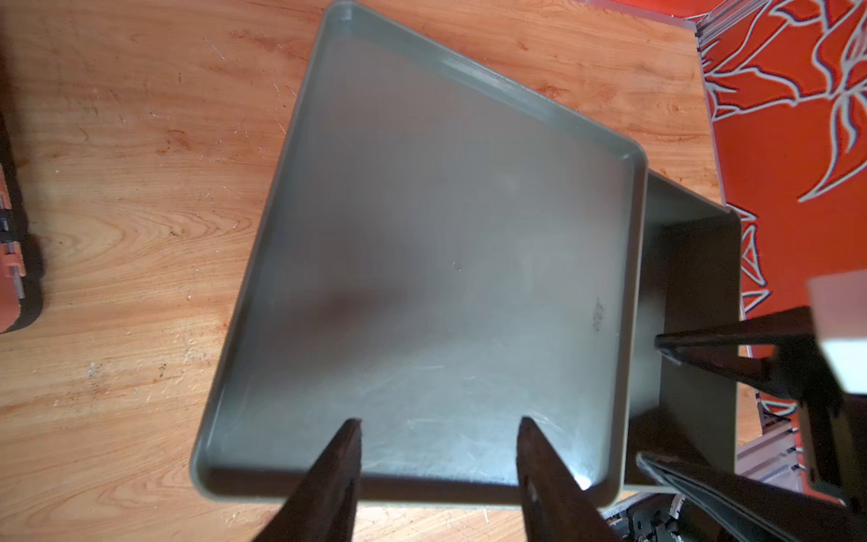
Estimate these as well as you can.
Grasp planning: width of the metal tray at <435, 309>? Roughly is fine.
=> 20 cm
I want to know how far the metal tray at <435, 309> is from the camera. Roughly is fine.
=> 15 cm
